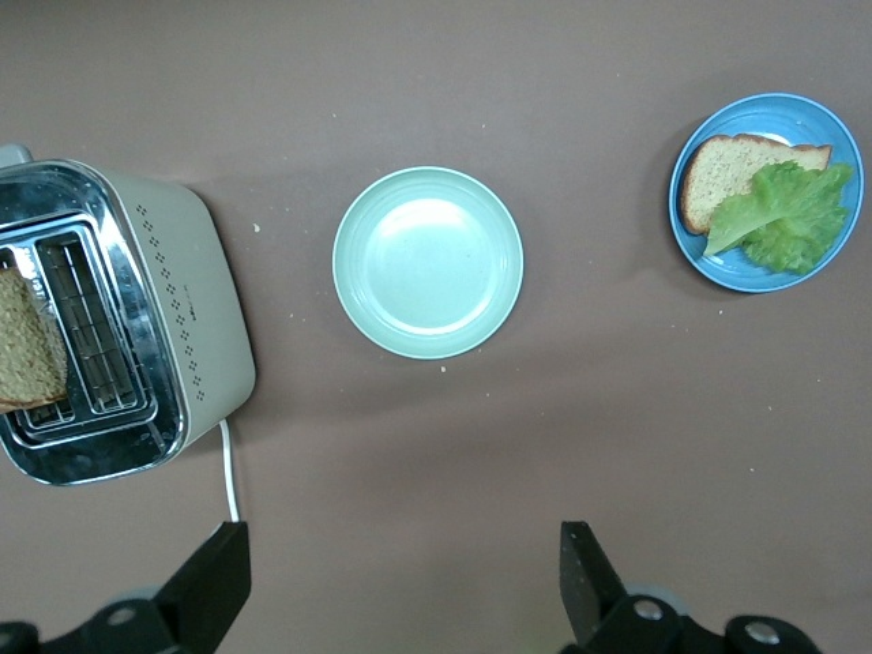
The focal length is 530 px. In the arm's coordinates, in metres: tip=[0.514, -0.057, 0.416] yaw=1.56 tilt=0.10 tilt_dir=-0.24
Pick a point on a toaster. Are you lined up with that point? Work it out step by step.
Toaster: pixel (179, 314)
Spot straight below the gripper: (439, 317)
Offset right in the image ≈ -0.211 m
Offset up in the image ≈ 0.031 m
Image right, in the arm's axes = (cos(yaw), sin(yaw)) = (cos(1.56), sin(1.56)) = (0.011, 1.000)
Image up, in the arm's axes = (-sin(yaw), cos(yaw)) = (-1.000, 0.011)
Move = offset right × image right + offset up × image up = -0.211 × (0.011, 1.000) + 0.031 × (-1.000, 0.011) = (-0.033, -0.211) m
Target = tip + move = (0.514, -0.057) + (-0.033, -0.211) = (0.481, -0.268) m
Length of the move = √((-0.033)² + (-0.211)²) = 0.214 m
Lined up (within 0.02 m)? 0.214 ≥ 0.02, so no
